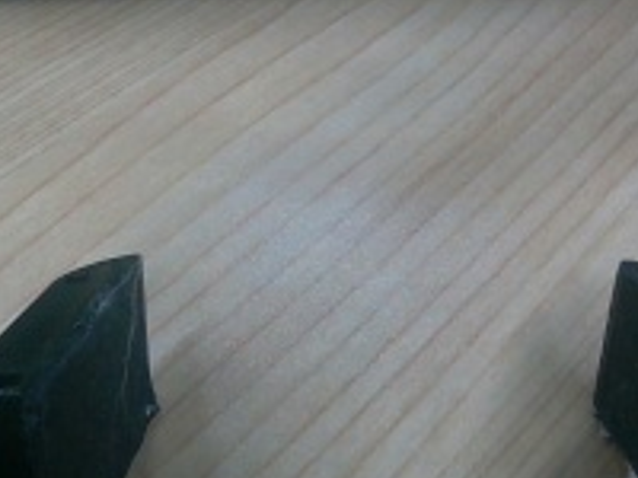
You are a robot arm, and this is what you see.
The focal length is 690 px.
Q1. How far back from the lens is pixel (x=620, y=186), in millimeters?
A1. About 124 millimeters

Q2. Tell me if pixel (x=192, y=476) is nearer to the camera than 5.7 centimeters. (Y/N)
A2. N

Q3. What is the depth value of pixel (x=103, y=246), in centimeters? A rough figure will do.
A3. About 12 centimeters

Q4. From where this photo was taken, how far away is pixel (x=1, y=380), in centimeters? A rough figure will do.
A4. About 6 centimeters

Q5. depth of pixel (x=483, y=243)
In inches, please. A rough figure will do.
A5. About 5 inches

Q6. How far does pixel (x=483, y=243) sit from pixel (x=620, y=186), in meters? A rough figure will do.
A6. About 0.03 meters

